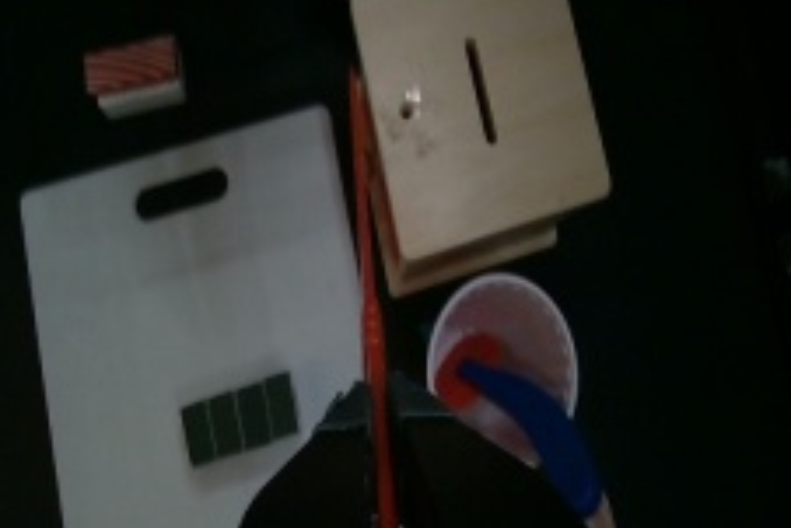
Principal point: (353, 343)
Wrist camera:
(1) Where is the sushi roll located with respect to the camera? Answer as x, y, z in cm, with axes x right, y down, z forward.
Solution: [-9.2, 5.1, 45.8]
